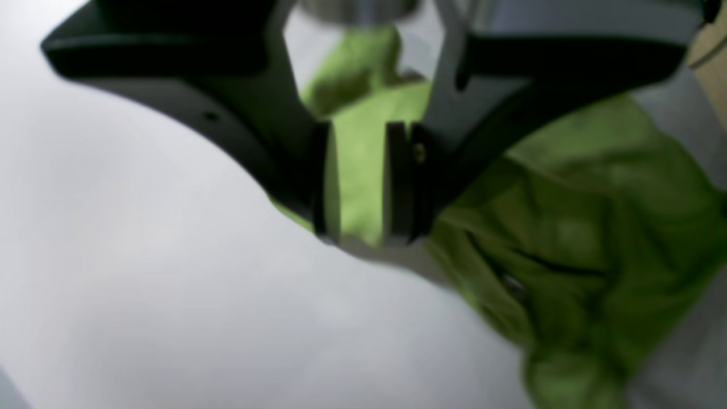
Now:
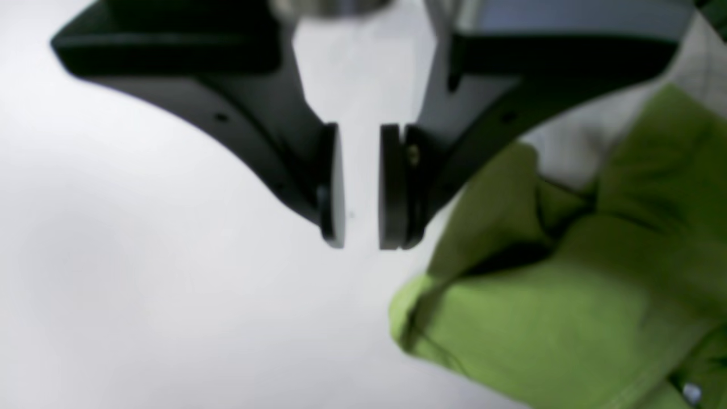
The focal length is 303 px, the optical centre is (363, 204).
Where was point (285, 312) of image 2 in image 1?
[179, 151]
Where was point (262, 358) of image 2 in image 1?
[151, 184]
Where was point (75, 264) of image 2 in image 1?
[20, 76]
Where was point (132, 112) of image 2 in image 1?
out of view
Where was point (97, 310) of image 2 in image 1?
[27, 115]
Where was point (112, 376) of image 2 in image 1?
[27, 172]
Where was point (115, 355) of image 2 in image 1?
[33, 155]
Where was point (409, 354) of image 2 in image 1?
[279, 208]
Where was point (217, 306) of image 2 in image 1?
[120, 132]
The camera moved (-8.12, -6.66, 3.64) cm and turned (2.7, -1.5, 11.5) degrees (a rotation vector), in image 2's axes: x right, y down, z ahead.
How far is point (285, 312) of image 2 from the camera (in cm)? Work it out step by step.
Same point in image 1: (179, 151)
Lens distortion: small
Corrected for the turn = (179, 151) rotated by (-2.7, 1.5, -11.5) degrees = (185, 202)
Parallax in y = 202 - 312 = -110 px
Pixels from centre = 202 - 204 = -2 px
Depth = (focal length * move down - pixels from centre * move ahead) / parallax = (303 * (-6.66) - (-2) * 3.64) / (-110) = (-2017.98 - (-7.28)) / (-110) = -2010.7 / (-110) = 18.3 cm
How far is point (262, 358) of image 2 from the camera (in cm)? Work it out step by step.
Same point in image 1: (151, 184)
Lens distortion: small
Corrected for the turn = (151, 184) rotated by (-2.7, 1.5, -11.5) degrees = (164, 240)
Parallax in y = 240 - 358 = -118 px
Pixels from centre = 240 - 204 = 36 px
Depth = (focal length * move down - pixels from centre * move ahead) / parallax = (303 * (-6.66) - 36 * 3.64) / (-118) = (-2017.98 - 131.04) / (-118) = -2149.02 / (-118) = 18.2 cm
